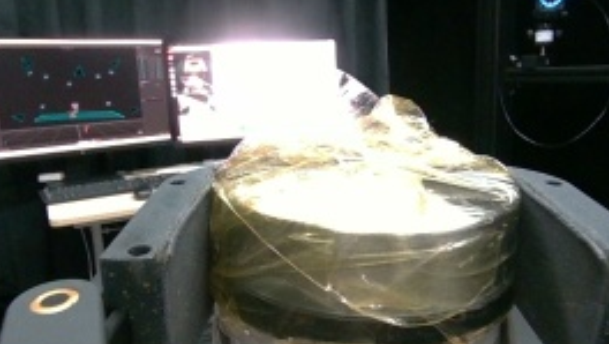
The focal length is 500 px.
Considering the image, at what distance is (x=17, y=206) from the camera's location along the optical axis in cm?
186.3

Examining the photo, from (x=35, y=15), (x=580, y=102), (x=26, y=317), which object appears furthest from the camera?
(x=35, y=15)

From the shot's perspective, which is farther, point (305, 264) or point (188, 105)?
point (188, 105)

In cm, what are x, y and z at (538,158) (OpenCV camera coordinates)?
(62.8, -3.7, 133.3)

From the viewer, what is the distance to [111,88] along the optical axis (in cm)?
188.3

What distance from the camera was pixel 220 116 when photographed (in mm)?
2096

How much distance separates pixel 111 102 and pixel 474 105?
4.244 ft

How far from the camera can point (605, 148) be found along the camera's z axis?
3.899 ft

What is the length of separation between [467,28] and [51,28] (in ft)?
5.052

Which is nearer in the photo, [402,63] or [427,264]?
[427,264]

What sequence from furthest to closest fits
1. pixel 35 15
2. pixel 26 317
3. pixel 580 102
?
1. pixel 35 15
2. pixel 580 102
3. pixel 26 317

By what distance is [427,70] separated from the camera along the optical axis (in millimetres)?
1427

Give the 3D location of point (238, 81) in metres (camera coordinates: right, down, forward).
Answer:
(-0.273, -0.376, 2.099)

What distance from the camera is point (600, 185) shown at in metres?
1.197

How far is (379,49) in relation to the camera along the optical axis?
94.01 inches

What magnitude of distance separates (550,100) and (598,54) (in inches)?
6.07

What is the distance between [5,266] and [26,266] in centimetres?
6.6

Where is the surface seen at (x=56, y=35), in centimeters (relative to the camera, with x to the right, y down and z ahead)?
(-96.2, -52.9, 195.1)

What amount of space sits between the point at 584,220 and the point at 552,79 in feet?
4.343

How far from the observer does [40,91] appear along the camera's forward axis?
1.741 metres

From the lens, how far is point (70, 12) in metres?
1.973

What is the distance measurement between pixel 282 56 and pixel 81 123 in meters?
0.816

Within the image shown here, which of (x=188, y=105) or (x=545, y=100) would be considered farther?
(x=188, y=105)
